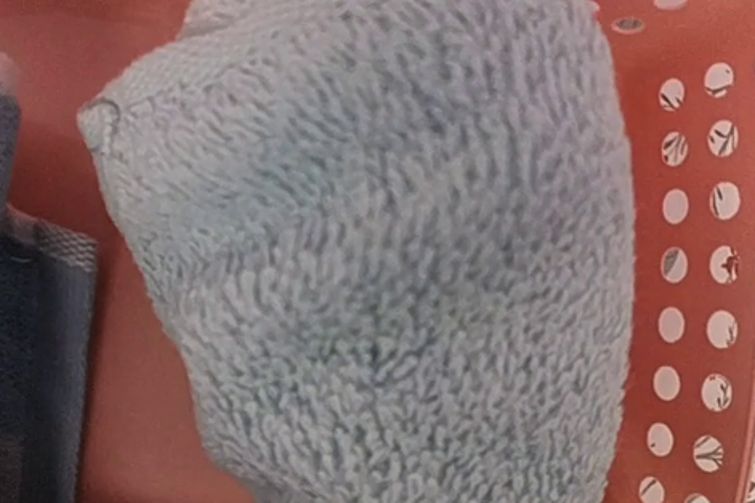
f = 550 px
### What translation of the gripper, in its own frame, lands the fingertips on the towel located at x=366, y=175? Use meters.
left by 0.006 meters, up by 0.068 meters, back by 0.014 meters

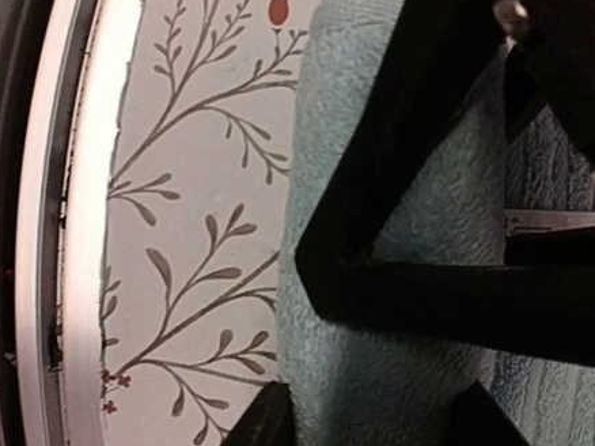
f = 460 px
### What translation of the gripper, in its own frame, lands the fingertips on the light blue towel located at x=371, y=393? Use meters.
right by 0.000 meters, up by 0.017 meters, back by 0.011 meters

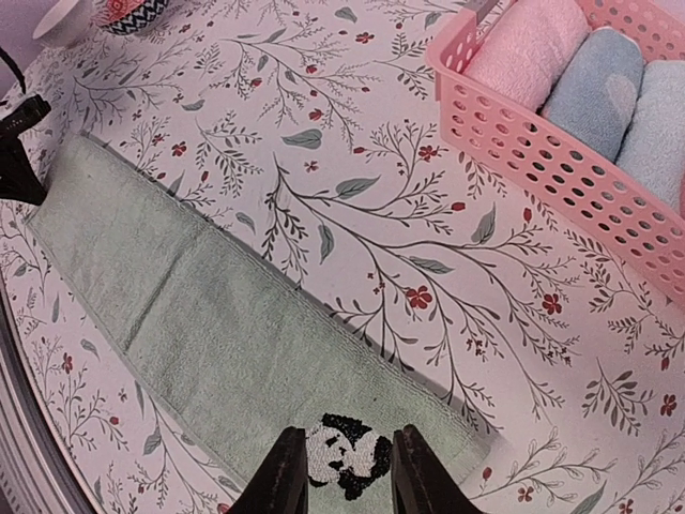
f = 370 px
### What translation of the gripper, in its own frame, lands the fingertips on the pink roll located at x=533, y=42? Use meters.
right by 0.130 meters, up by 0.135 meters, forward by 0.180 meters

